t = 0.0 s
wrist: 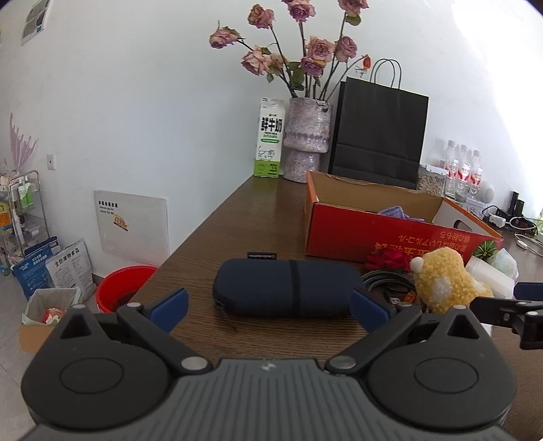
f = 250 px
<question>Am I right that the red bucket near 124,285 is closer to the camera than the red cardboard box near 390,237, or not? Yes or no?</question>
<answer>No.</answer>
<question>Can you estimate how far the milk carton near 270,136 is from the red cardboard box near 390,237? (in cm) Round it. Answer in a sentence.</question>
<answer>I'd say 50 cm.</answer>
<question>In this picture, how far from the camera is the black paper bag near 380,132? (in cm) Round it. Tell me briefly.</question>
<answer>Roughly 63 cm from the viewpoint.</answer>
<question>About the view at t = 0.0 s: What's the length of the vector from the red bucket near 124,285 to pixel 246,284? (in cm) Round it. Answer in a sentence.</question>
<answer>It's about 98 cm.</answer>
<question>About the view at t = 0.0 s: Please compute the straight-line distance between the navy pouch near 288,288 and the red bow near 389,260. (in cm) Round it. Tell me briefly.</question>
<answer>Close to 14 cm.</answer>
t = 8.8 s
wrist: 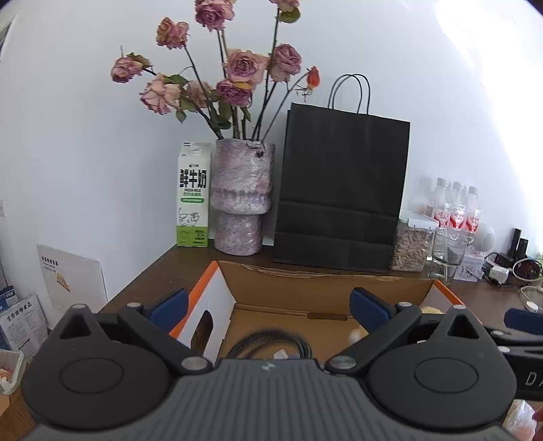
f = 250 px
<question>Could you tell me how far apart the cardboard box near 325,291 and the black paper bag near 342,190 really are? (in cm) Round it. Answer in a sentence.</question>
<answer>My estimate is 24 cm.</answer>
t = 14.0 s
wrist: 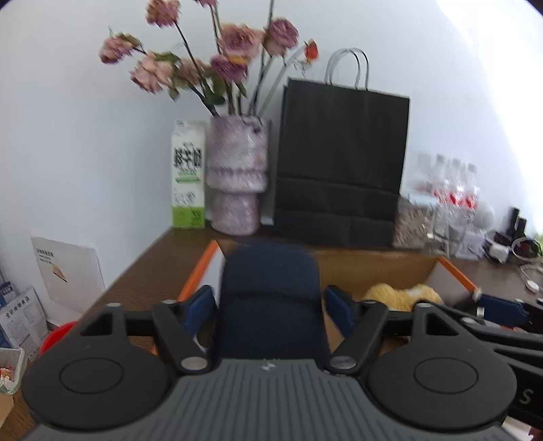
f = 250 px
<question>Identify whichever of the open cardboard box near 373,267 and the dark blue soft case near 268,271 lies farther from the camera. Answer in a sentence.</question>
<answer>It's the open cardboard box.</answer>
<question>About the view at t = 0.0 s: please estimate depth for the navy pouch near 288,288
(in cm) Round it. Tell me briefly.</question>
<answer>Close to 21 cm.</answer>
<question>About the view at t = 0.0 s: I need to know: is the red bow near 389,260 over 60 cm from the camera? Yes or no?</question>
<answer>No.</answer>
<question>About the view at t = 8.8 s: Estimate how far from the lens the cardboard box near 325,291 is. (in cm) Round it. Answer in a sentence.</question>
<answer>Its depth is about 34 cm.</answer>
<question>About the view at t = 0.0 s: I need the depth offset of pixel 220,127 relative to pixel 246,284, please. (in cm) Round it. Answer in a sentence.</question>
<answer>Depth difference is 59 cm.</answer>
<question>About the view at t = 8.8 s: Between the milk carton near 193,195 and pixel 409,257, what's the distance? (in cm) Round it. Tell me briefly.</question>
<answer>Around 50 cm.</answer>
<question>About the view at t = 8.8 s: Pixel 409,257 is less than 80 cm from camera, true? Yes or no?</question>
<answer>Yes.</answer>
